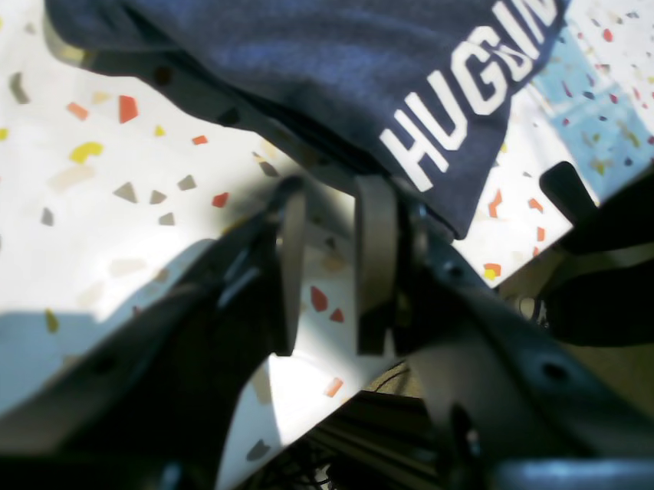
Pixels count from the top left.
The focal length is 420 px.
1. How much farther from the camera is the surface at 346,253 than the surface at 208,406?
4.6 in
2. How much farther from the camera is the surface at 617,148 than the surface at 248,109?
3.3 in
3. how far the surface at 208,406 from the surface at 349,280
4.8 in
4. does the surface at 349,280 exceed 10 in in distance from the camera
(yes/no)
no
